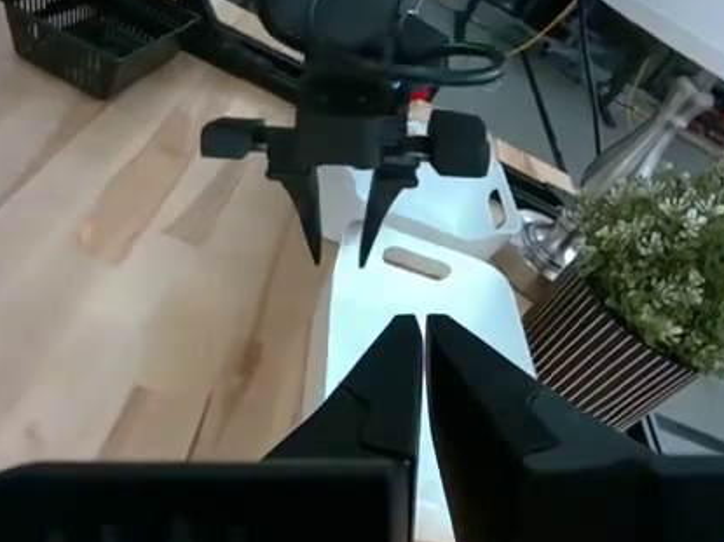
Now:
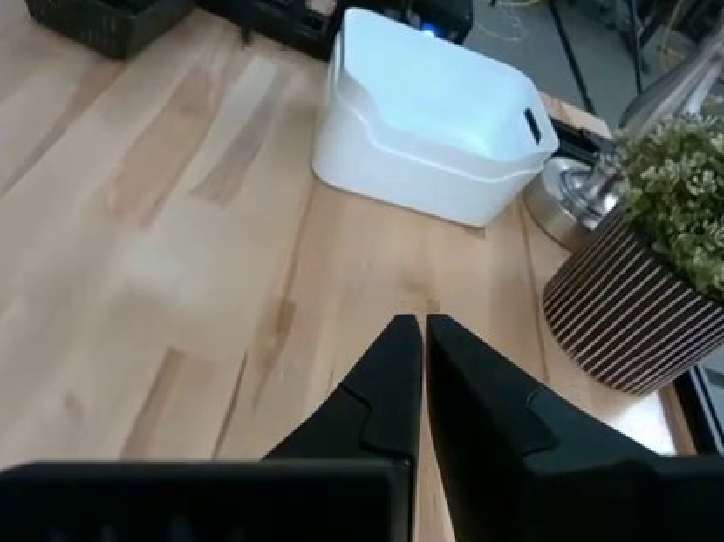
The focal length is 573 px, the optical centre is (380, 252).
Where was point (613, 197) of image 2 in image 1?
[572, 251]
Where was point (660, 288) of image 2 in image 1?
[613, 341]
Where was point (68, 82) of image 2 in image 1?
[50, 119]
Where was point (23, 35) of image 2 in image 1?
[8, 71]
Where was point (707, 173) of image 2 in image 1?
[655, 235]
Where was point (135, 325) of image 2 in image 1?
[101, 361]
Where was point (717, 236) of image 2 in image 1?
[664, 294]
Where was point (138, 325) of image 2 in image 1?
[105, 361]
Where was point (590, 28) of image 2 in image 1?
[560, 82]
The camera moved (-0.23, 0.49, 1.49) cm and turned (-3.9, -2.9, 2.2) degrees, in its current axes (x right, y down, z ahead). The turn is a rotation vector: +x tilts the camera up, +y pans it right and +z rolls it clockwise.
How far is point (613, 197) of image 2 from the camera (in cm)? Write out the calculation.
Same point in image 1: (572, 251)
Lens distortion: small
With the camera's turn undone = (572, 251) rotated by (3.9, 2.9, -2.2) degrees = (605, 203)
Disparity in x = 605 - 613 = -8 px, too small to triangulate
Depth: about 56.9 cm
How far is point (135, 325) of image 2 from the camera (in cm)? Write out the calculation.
Same point in image 1: (101, 361)
Lens distortion: small
With the camera's turn undone = (101, 361) rotated by (3.9, 2.9, -2.2) degrees = (142, 329)
Disparity in x = 142 - 135 = 7 px, too small to triangulate
Depth: about 33.1 cm
